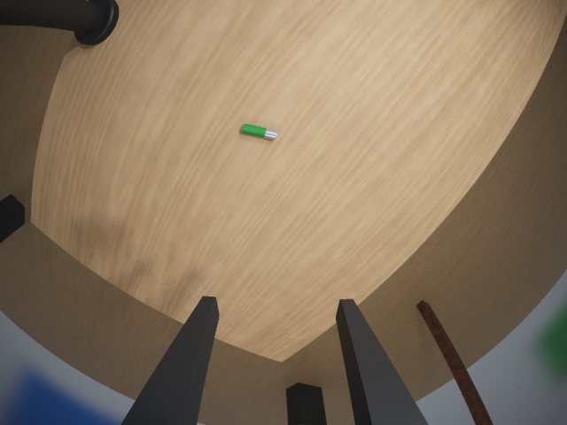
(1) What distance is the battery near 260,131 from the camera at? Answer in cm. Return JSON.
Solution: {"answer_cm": 34.4}
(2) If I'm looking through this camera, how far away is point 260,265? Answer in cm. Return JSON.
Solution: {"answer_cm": 46.7}
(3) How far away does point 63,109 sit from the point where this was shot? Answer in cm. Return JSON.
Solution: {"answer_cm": 30.7}
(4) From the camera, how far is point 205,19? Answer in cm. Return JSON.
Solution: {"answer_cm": 27.5}
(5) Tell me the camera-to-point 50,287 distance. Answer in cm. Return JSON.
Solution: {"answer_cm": 158.1}
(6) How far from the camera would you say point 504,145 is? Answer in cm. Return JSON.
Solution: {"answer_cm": 117.1}
